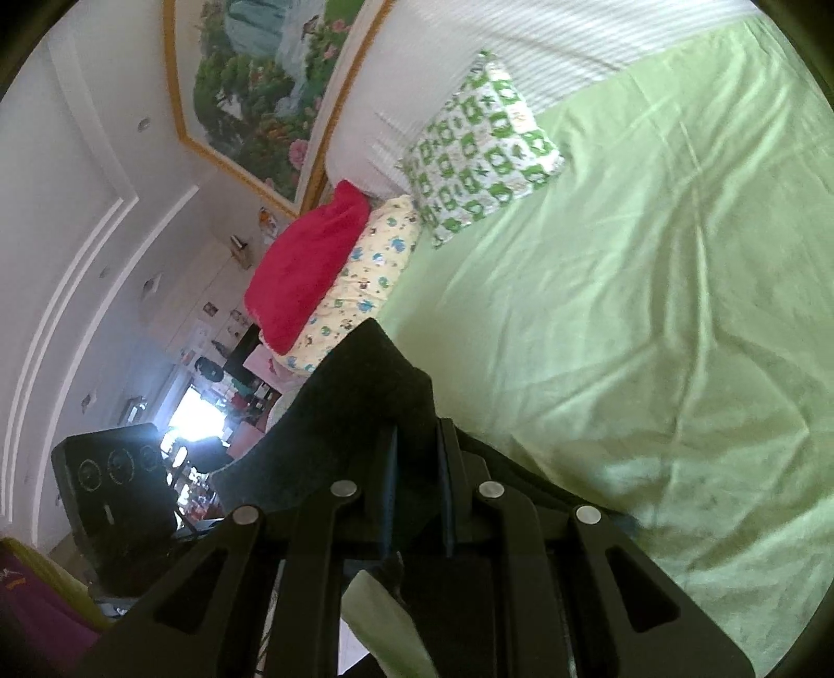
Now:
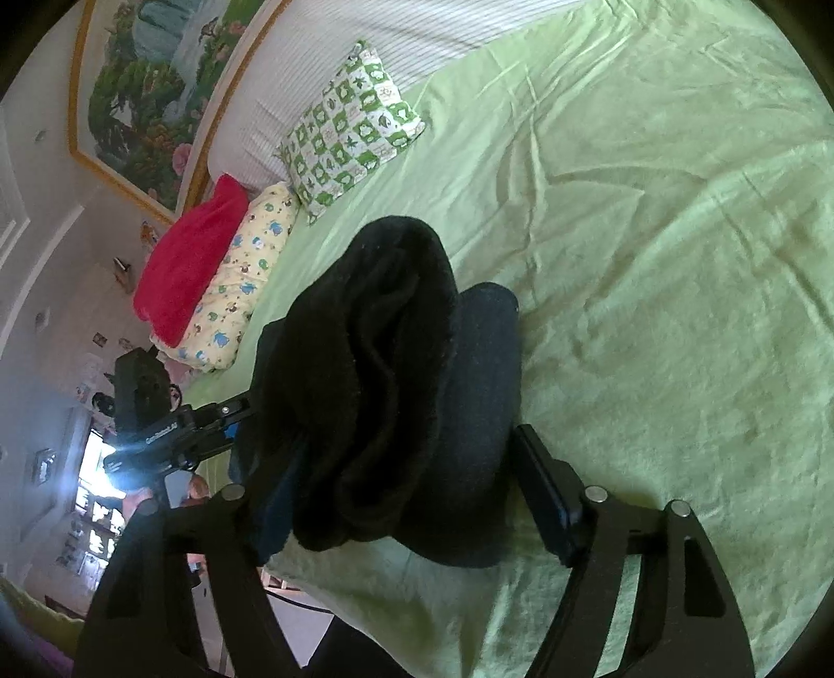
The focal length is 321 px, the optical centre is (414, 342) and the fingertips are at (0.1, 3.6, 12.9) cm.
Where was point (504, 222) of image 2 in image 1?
[654, 370]
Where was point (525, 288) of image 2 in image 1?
[651, 500]
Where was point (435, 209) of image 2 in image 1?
[578, 301]
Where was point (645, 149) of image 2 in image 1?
[827, 342]
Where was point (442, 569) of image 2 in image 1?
out of view
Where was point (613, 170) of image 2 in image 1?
[790, 369]
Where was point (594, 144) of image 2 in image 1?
[775, 294]
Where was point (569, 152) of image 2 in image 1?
[744, 293]
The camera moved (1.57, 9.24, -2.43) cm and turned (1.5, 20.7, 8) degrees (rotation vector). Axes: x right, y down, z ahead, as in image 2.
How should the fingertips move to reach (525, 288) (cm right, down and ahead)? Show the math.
In image 1: (651, 500)
Lens distortion: too large to triangulate
Depth by eye ≈ 16.0 cm
Right of the camera ≈ 5.9 cm
Down from the camera ≈ -2.8 cm
Offset = (right, down, depth) - fingertips = (5.9, -2.8, 16.0) - (0.1, 3.6, 12.9) = (5.8, -6.4, 3.1) cm
Between the fingers? no
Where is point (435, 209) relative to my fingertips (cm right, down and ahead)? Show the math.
In image 1: (578, 301)
Lens distortion: large, but it mostly cancels out here
Corrected for the turn = (578, 301) rotated by (-1.5, -20.7, -8) degrees = (444, 301)
Disparity in y = 301 - 209 = 92 px
Pixels from centre = 301 - 342 = -41 px
Depth = (focal length · move down - pixels from centre · move ahead) / disparity = (321 · 9.24 - (-41) · (-2.43)) / 92 = (2966.04 - 99.63) / 92 = 2866.41 / 92 = 31.2 cm
Right of the camera ≈ 2.2 cm
Down from the camera ≈ -13.7 cm
Offset = (right, down, depth) - fingertips = (2.2, -13.7, 31.2) - (0.1, 3.6, 12.9) = (2.1, -17.3, 18.3) cm
Between the fingers? no
